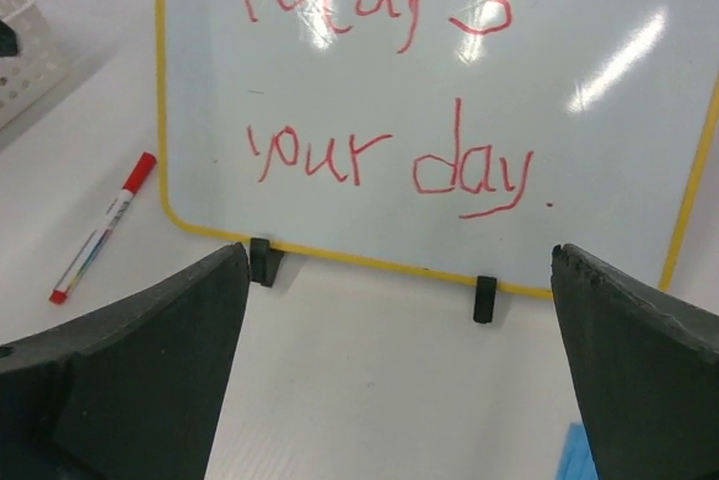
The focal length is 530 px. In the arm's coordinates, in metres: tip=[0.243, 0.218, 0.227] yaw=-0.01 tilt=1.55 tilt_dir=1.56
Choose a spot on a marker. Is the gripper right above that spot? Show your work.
Marker: at (94, 244)
Going straight down, the gripper lands at: (413, 440)
Offset right in the image: about -0.243 m
Offset up in the image: about 0.140 m
Image right, in the arm's axes = (cos(yaw), sin(yaw)) = (cos(-0.01), sin(-0.01)) = (1.000, -0.010)
Image up, in the arm's axes = (-sin(yaw), cos(yaw)) = (0.010, 1.000)
Move = offset right * image right + offset up * image up = -0.243 * (1.000, -0.010) + 0.140 * (0.010, 1.000) = (-0.242, 0.142) m
Target = tip + move = (0.243, 0.218) + (-0.242, 0.142) = (0.001, 0.360) m
Distance to move = sqrt((-0.242)^2 + 0.142^2) = 0.281 m
Lined up (within 0.02 m)? 0.281 >= 0.02, so no
